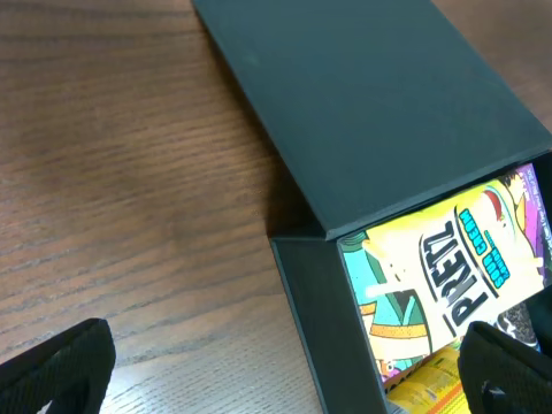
Input: How do I get my jaws over to the box at <397, 121>? Need all three directions.
A. right by 7.0 cm; up by 1.9 cm; forward by 15.8 cm B. left by 7.0 cm; up by 1.9 cm; forward by 15.8 cm
Output: A.
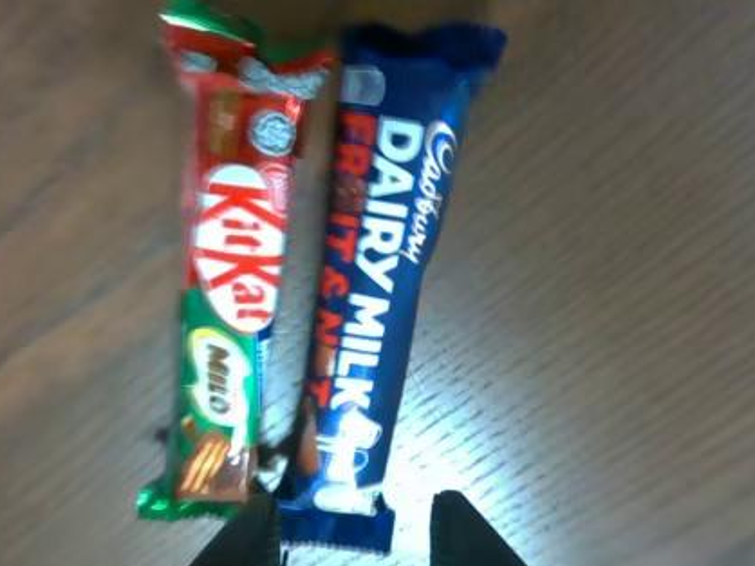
Input: How do I get my jaws over to the KitKat bar at <251, 82>? Need all three directions.
A. right by 2.2 cm; down by 6.6 cm; forward by 7.0 cm B. right by 2.2 cm; up by 6.6 cm; forward by 7.0 cm C. left by 2.2 cm; up by 6.6 cm; forward by 7.0 cm D. left by 2.2 cm; down by 6.6 cm; forward by 7.0 cm
Output: C.
